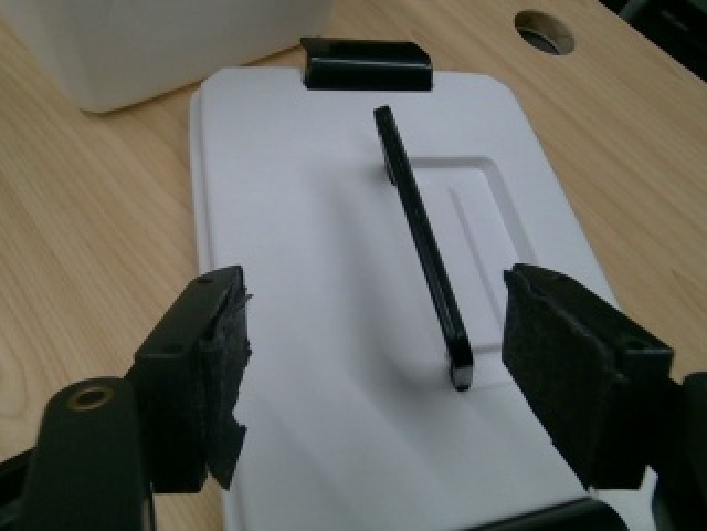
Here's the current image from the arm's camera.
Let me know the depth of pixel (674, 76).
37.7 cm
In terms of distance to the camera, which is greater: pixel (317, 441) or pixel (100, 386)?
pixel (317, 441)
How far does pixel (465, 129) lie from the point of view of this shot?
26.5 cm
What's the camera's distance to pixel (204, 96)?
23.4 cm
